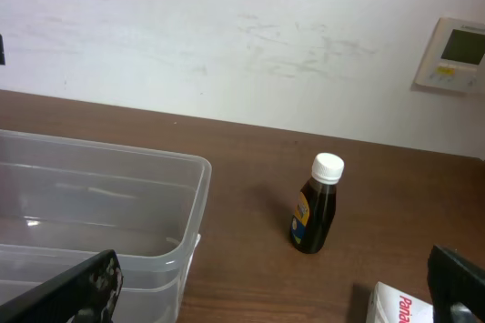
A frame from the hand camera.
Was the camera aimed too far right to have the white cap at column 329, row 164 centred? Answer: no
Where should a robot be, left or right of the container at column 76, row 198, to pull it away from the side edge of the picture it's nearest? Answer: right
